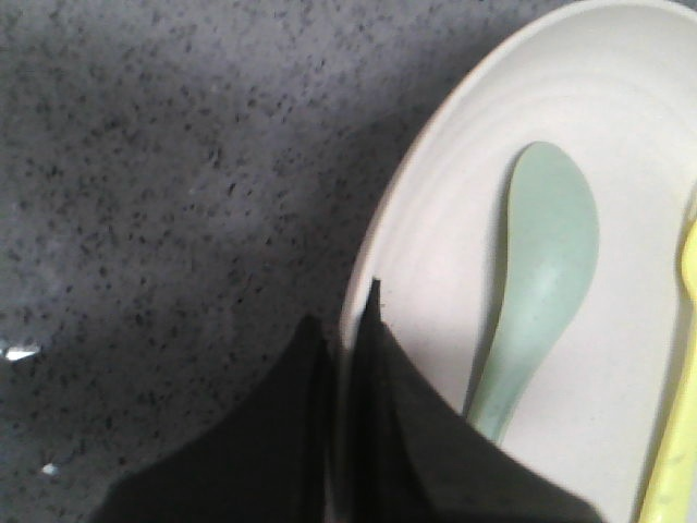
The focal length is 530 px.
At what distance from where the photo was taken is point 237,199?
163mm

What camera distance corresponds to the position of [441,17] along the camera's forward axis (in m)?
0.191

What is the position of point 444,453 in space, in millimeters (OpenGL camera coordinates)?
(13, -29, -71)

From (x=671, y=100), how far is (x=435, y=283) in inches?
4.66

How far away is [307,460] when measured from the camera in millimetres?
72

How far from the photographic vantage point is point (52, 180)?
14.6 cm

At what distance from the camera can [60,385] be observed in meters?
0.145

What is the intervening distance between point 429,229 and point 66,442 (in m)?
0.116

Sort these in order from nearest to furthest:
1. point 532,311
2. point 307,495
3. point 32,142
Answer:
point 307,495
point 32,142
point 532,311

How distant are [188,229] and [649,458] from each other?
0.193 m

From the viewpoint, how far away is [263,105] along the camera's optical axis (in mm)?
167

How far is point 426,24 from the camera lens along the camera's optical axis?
0.189 metres

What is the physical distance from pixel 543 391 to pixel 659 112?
0.111 metres

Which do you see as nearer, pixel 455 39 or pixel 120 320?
pixel 120 320

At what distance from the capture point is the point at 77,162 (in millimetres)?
149

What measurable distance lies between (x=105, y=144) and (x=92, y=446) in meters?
0.083

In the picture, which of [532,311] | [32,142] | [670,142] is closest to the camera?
[32,142]

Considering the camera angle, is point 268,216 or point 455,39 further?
point 455,39

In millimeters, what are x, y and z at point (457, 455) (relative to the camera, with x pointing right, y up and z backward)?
(14, -29, -71)

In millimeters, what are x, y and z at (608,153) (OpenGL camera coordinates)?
(94, 31, -196)

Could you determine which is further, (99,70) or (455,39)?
(455,39)

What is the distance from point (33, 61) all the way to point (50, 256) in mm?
53

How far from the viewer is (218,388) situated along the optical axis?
0.159 meters
